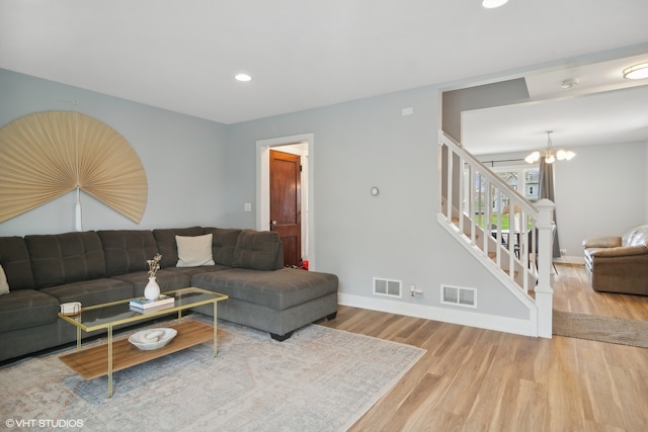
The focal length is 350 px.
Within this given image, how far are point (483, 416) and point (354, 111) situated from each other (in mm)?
3321

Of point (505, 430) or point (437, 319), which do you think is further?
point (437, 319)

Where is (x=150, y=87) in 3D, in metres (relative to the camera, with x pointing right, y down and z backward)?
(-1.87, -1.38, -3.78)

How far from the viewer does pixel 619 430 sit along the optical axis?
1890mm

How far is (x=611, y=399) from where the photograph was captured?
2.21 metres

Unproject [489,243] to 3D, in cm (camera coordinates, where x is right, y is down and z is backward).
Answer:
(211, 35, -448)

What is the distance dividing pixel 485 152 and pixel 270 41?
6.91 metres

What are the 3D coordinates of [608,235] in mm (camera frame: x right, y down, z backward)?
(5833, 395, -7230)

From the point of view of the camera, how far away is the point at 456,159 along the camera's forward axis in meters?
4.83

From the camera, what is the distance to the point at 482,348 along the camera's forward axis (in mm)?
2992

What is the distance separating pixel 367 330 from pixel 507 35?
2779 millimetres

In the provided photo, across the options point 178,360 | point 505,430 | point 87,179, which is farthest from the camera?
point 87,179

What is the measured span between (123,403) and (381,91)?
3.61m

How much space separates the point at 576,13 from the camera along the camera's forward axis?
236cm

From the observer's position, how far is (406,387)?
234 cm

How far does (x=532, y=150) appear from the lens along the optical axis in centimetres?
785

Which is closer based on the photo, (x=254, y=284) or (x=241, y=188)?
(x=254, y=284)

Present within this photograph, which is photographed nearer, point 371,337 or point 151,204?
point 371,337

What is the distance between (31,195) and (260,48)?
2.72m

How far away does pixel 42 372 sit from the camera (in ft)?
8.23

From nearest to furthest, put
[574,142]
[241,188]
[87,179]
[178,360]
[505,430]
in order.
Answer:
[505,430] < [178,360] < [87,179] < [241,188] < [574,142]

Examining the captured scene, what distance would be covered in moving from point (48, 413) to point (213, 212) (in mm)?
3511

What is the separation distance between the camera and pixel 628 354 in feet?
9.43
